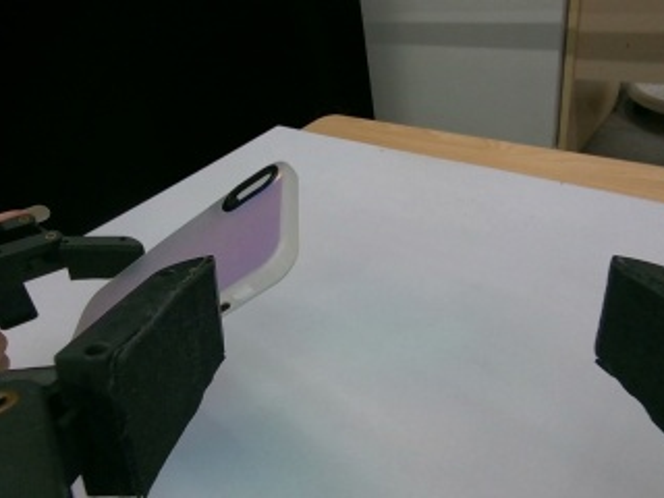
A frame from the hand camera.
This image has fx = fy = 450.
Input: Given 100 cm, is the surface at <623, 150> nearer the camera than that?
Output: Nope.
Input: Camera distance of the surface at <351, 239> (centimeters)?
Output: Roughly 40.2 cm.
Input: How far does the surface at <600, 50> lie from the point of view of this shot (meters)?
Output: Roughly 1.188 m.
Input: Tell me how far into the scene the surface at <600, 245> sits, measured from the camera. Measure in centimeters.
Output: Roughly 32.3 cm.
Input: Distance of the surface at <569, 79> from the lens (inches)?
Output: Roughly 50.4 in.
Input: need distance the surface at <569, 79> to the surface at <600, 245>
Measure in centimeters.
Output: Roughly 119.3 cm.
